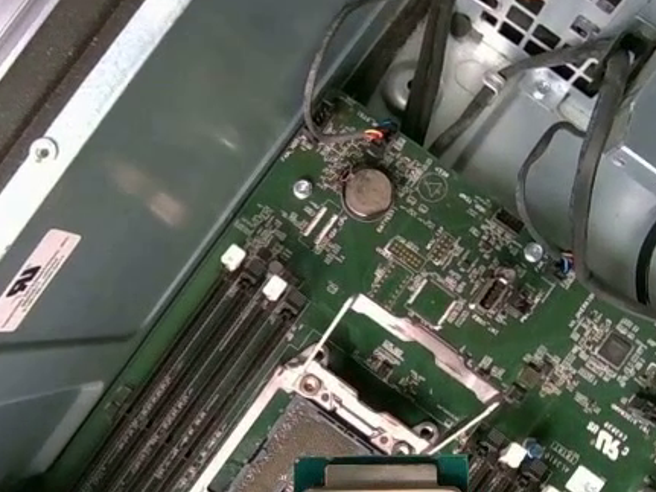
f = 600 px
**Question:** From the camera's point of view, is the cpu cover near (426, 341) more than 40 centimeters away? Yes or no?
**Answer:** no

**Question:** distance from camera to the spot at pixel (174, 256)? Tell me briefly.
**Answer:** Close to 23.0 centimeters.

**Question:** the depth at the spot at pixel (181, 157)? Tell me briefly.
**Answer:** I'd say 17.9 centimeters.

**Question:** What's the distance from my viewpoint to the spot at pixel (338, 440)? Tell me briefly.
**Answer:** Its depth is about 24.3 centimeters.

